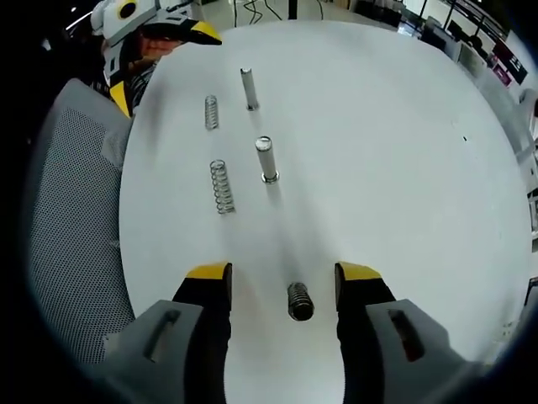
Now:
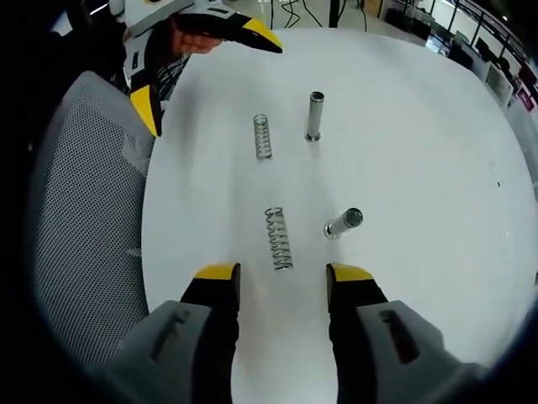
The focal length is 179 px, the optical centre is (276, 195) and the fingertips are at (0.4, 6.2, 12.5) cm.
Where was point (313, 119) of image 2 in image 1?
[250, 90]
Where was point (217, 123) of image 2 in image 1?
[178, 110]
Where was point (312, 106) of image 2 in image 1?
[244, 78]
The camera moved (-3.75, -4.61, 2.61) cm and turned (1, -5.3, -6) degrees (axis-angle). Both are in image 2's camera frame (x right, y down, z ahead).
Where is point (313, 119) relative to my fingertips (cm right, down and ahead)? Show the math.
Match in image 1: (250, 90)
Lens distortion: too large to triangulate
Estimated depth ≈ 16.1 cm
Right of the camera ≈ 3.6 cm
Down from the camera ≈ -7.3 cm
From the fingertips = (right, down, depth) - fingertips = (3.6, -7.3, 16.1) - (0.4, 6.2, 12.5) = (3.2, -13.5, 3.6) cm
Between the fingers? no
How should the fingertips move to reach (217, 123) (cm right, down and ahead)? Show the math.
Match in image 1: (178, 110)
Lens distortion: too large to triangulate
Estimated depth ≈ 21.1 cm
Right of the camera ≈ -7.7 cm
Down from the camera ≈ -9.4 cm
From the fingertips = (right, down, depth) - fingertips = (-7.7, -9.4, 21.1) - (0.4, 6.2, 12.5) = (-8.1, -15.6, 8.6) cm
Between the fingers? no
